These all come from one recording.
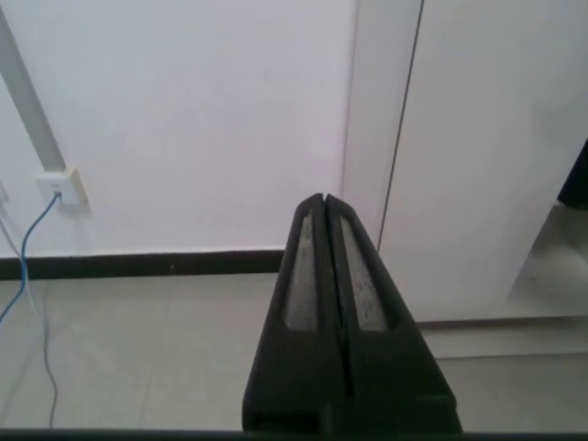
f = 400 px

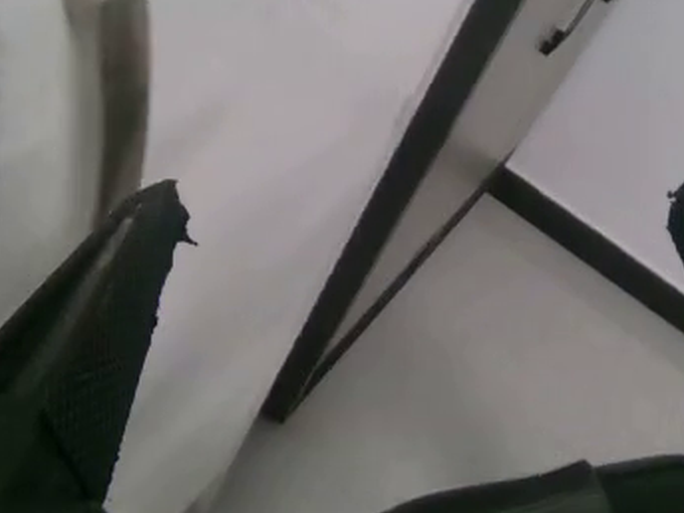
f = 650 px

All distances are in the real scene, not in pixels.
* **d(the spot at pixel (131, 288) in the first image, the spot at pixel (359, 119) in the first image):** 0.591m
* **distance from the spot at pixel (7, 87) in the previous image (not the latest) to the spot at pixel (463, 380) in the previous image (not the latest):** 0.838m
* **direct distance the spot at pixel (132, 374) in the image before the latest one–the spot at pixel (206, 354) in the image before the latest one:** 0.123m
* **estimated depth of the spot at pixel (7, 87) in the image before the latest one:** 0.560m
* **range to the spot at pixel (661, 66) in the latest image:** 0.852m
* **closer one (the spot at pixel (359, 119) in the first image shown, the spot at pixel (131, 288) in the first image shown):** the spot at pixel (359, 119) in the first image shown
